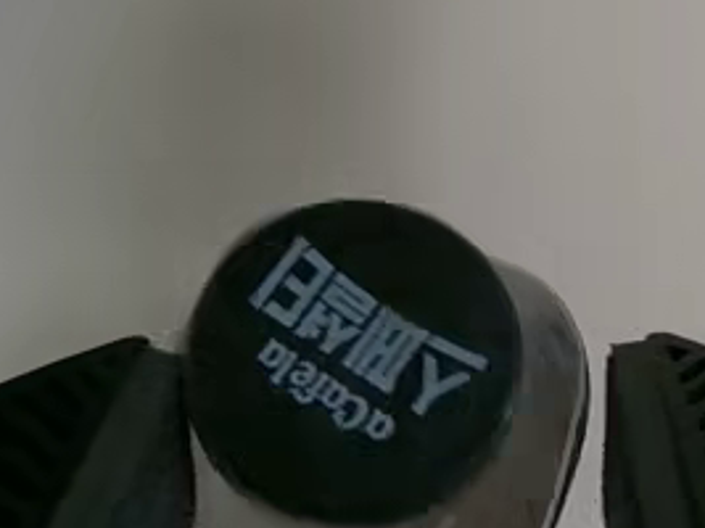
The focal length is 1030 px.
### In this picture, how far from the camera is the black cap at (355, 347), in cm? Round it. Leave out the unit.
12

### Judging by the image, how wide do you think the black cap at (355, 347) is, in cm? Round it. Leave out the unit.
4

